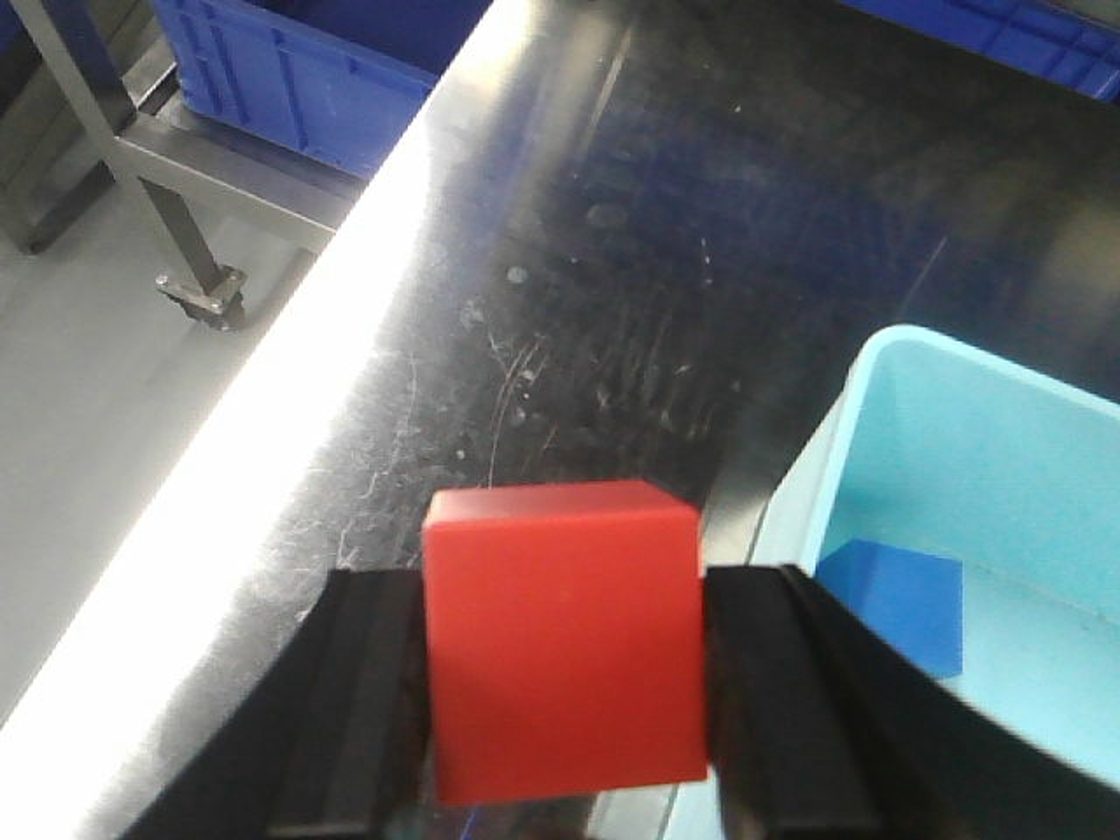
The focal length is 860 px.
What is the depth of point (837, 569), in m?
0.28
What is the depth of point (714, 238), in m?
0.34
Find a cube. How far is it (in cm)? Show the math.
Location: (564, 648)
Edge pixels: (428, 649), (702, 632)
Size in pixels = sqrt((702 - 428)**2 + (649 - 632)**2) = 275 px
True size ~ 3.3 cm
Depth = focal length * true size / size in pixels = 860 * 3.3 / 275 = 10.3 cm
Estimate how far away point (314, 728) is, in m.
0.08
